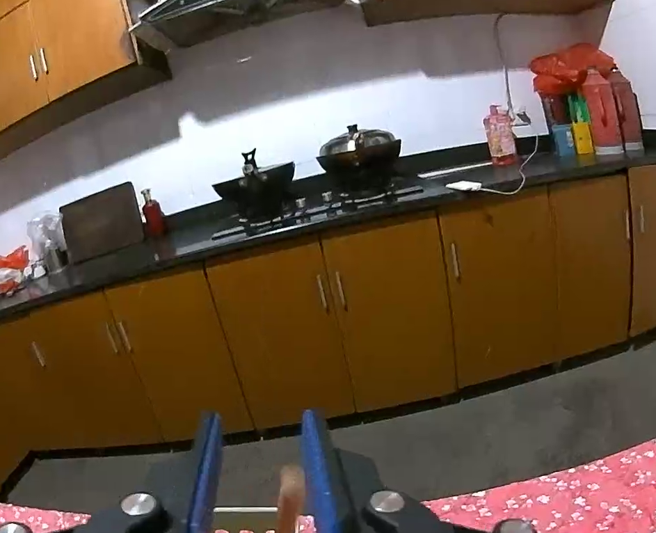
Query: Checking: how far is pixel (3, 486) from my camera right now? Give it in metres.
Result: 1.27 m.
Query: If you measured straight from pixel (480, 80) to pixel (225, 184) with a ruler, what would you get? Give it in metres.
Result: 1.21 m.
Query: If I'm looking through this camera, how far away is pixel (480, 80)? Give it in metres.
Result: 1.72 m.
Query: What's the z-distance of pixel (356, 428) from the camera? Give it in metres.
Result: 1.48 m.
